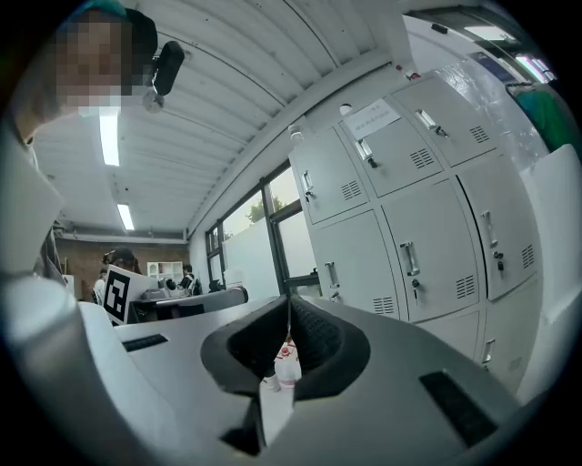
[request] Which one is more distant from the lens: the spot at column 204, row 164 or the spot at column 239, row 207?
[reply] The spot at column 239, row 207
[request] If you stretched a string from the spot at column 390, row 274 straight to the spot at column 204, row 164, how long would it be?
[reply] 2.28 m
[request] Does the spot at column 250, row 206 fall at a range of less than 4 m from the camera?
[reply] Yes
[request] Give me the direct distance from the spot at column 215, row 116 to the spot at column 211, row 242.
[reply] 2.82 m
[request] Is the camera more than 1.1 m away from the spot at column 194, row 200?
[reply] Yes
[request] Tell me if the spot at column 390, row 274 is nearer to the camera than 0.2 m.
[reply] No
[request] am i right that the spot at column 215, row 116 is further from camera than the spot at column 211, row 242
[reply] No
